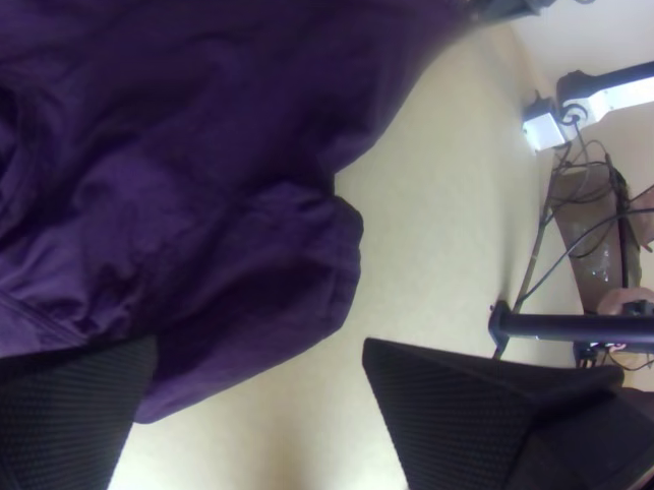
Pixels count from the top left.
The depth of the spot at column 305, row 71 is two hundred sixty-four millimetres.
The real-world distance between the spot at column 195, row 113 and the spot at column 250, row 434 is approximately two hundred thirty-three millimetres.
Of the spot at column 250, row 434 and the spot at column 127, row 318, nearest the camera position is the spot at column 127, row 318.
The camera is separated from the spot at column 456, row 270 by three hundred forty-five millimetres.
Measured point to point, the spot at column 456, row 270 and the spot at column 305, row 71 are two hundred thirty-seven millimetres apart.
